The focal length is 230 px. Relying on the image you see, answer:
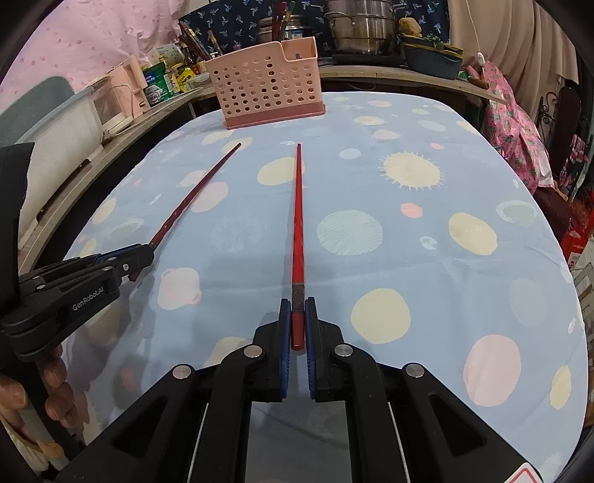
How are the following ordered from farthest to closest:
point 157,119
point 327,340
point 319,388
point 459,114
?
1. point 459,114
2. point 157,119
3. point 327,340
4. point 319,388

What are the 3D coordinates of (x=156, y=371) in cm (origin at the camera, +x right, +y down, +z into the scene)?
(-9.8, 8.4, 12.0)

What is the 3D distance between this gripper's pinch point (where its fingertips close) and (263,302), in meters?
0.028

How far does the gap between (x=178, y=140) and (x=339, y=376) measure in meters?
0.513

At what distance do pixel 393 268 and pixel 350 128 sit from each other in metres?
0.231

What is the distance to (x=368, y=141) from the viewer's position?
254 millimetres

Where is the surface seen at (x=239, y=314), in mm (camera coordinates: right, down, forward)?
(-38, 42, 141)

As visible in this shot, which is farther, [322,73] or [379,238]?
[322,73]

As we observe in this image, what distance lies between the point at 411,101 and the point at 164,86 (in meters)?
0.911

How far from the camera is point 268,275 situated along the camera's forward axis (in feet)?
0.515

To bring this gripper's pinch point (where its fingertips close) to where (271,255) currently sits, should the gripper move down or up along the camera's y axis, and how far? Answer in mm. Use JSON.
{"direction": "up", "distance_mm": 32}

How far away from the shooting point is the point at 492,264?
12.6 centimetres

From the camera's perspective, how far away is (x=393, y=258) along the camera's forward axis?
14.8 centimetres

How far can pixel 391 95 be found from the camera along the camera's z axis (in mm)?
400

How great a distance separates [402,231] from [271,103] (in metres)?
0.316

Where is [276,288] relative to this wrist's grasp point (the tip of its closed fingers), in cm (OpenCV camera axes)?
(-1.6, -1.1, 2.0)

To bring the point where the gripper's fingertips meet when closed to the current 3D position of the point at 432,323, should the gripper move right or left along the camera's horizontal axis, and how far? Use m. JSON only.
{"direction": "right", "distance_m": 0.078}

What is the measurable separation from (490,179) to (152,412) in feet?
1.047

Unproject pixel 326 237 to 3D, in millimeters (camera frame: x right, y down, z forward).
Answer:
(21, -9, 169)

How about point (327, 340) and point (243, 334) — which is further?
point (243, 334)

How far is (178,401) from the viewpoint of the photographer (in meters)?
0.048

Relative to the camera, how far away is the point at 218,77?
0.297 meters

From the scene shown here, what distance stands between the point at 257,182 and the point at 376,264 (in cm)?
14.9

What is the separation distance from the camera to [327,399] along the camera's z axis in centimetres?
6.2

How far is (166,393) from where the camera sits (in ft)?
0.162

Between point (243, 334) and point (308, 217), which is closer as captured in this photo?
point (243, 334)

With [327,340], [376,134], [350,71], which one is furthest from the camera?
[350,71]
